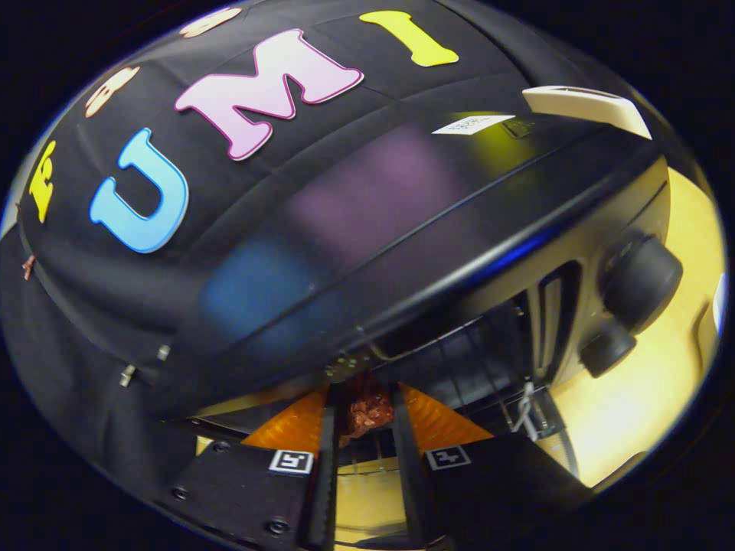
Prompt: Seen from the camera, which is farther off, point [472, 382] or point [325, 155]? Answer in a sentence.
Response: My answer is point [325, 155].

Prompt: Is distance camera to point [259, 155] smaller than 76cm?
Response: Yep.

Prompt: How far off is point [171, 203] from whoever took this picture? Answer in a sentence.
Response: The depth is 43cm.

Prompt: What's the depth to point [232, 197]? Tell me briefly.
Response: Depth: 47cm.

